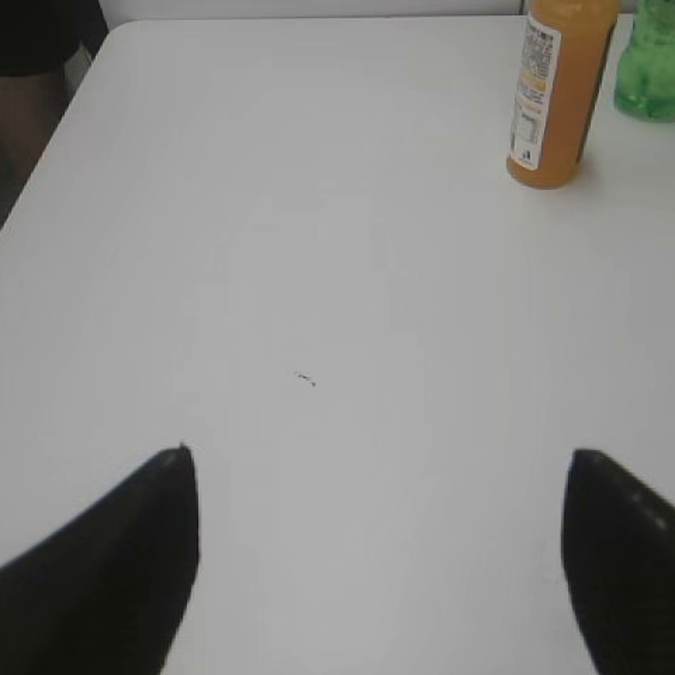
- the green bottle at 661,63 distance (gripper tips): 0.438 metres
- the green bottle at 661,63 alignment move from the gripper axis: right: 0.190 metres and up: 0.069 metres
